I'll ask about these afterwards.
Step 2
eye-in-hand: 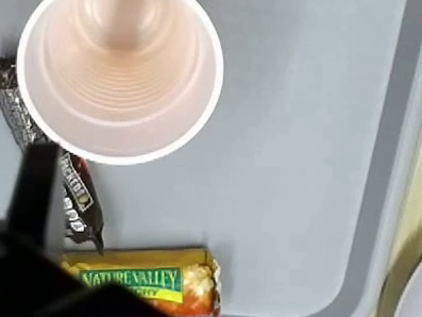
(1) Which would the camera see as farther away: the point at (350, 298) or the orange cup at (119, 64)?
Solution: Checking the point at (350, 298) against the orange cup at (119, 64), the farther from the camera turns out to be the point at (350, 298).
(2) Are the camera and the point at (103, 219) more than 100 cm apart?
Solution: no
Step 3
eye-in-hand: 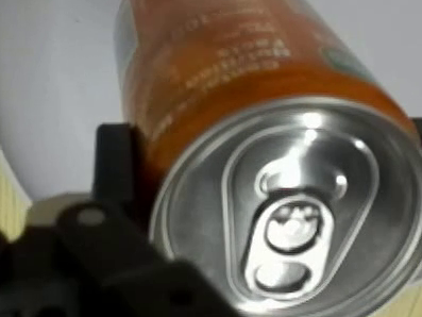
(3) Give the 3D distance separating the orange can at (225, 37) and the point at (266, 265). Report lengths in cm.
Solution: As the crow flies, the orange can at (225, 37) to the point at (266, 265) is 4.6 cm.
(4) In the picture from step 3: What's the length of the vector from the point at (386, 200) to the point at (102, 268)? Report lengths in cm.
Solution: distance from the point at (386, 200) to the point at (102, 268) is roughly 6.6 cm
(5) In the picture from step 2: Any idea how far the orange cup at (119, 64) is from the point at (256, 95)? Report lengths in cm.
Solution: Between the orange cup at (119, 64) and the point at (256, 95), the distance is 9.0 cm.
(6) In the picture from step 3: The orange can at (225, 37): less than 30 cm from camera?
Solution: yes
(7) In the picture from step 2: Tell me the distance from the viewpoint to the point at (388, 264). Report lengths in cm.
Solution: Seen from the camera, the point at (388, 264) lies at a depth of 53.9 cm.
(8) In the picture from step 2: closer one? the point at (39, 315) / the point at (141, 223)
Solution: Between the point at (39, 315) and the point at (141, 223), the one more in the foreground is the point at (39, 315).
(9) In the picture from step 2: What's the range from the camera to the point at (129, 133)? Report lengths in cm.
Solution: The distance from the camera to the point at (129, 133) is 37.8 cm.
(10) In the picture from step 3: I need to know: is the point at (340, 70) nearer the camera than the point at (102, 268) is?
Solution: no
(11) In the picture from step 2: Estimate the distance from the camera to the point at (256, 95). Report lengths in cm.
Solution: The point at (256, 95) sits 48.4 cm from the camera.
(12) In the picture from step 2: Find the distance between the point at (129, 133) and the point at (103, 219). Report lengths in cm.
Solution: Measured point to point, the point at (129, 133) and the point at (103, 219) are 13.9 cm apart.
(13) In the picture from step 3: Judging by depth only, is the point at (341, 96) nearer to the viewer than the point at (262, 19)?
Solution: yes
